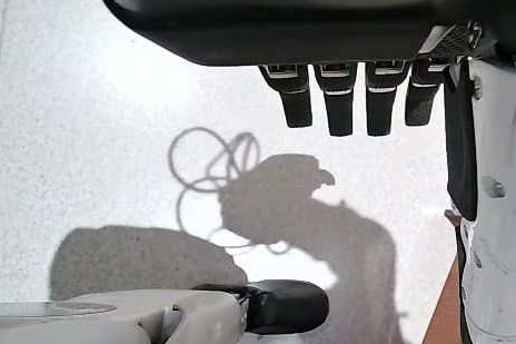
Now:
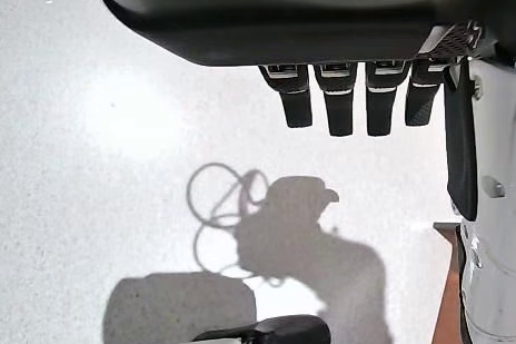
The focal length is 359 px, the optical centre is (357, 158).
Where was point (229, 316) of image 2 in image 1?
[229, 272]
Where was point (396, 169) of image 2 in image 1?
[414, 150]
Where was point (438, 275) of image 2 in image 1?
[442, 262]
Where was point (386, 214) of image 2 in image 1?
[398, 193]
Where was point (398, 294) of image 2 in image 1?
[400, 275]
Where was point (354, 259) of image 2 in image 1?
[360, 234]
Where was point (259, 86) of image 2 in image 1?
hidden
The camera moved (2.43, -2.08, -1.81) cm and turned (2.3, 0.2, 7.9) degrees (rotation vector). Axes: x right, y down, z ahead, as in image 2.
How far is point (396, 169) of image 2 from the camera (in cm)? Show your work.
Same point in image 1: (414, 150)
Lens distortion: small
Corrected for the turn = (414, 150) rotated by (-2.3, -0.2, -7.9) degrees = (412, 157)
Shift in x = 412 - 396 = 16 px
Pixels from centre = 412 - 357 = 55 px
Depth = (focal length * move right - pixels from centre * move ahead) / shift = (359 * 2.43 - 55 * (-1.81)) / 16 = (872.37 - (-99.55)) / 16 = 971.92 / 16 = 60.7 cm
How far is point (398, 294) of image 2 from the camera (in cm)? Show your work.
Same point in image 1: (400, 275)
Lens distortion: small
Corrected for the turn = (400, 275) rotated by (-2.3, -0.2, -7.9) degrees = (416, 284)
Shift in x = 416 - 398 = 18 px
Pixels from centre = 416 - 357 = 59 px
Depth = (focal length * move right - pixels from centre * move ahead) / shift = (359 * 2.43 - 59 * (-1.81)) / 18 = (872.37 - (-106.79)) / 18 = 979.16 / 18 = 54.4 cm
